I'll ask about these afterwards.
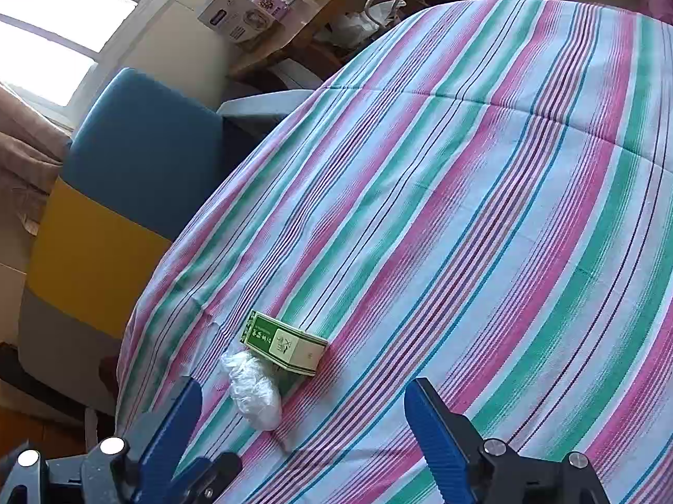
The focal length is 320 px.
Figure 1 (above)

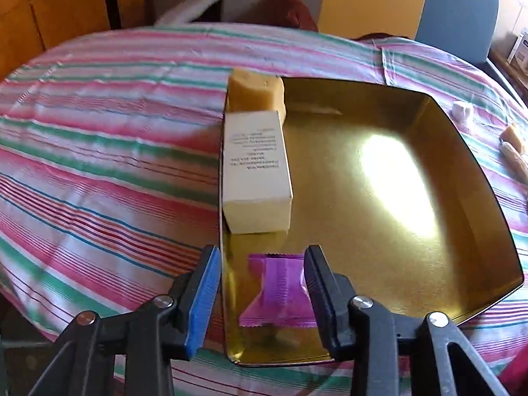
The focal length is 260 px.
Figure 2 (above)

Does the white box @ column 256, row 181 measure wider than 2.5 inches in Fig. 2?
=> No
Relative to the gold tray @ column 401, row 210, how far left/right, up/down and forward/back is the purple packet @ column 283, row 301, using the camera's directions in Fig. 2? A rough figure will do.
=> 5 inches to the left / 2 inches down / 4 inches back
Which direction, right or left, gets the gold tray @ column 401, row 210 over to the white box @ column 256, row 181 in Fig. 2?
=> Left
